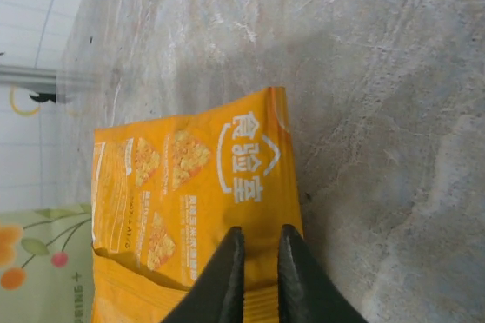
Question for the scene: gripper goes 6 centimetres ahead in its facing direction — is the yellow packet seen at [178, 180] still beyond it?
No.

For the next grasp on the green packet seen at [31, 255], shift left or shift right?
Left.

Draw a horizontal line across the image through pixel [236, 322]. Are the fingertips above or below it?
Above.

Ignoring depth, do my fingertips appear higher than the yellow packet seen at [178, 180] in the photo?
No.

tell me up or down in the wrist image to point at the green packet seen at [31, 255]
Down.

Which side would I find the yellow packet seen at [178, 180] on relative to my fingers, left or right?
Left.

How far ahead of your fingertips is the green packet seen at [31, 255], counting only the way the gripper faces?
~13.2 centimetres.

